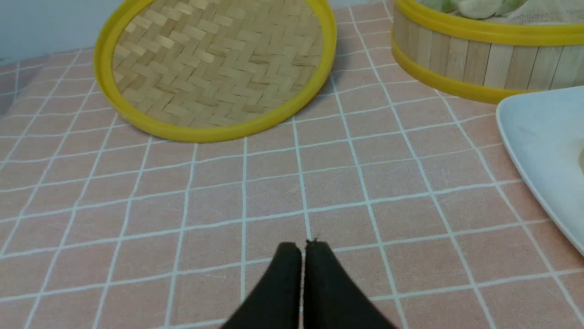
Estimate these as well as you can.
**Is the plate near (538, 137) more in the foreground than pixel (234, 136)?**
yes

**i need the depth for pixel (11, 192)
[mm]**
371 mm

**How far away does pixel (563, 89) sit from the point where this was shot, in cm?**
34.2 cm

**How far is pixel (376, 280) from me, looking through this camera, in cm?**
26.2 cm

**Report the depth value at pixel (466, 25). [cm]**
35.3 cm

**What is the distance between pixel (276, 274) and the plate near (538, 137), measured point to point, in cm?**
30.6 cm

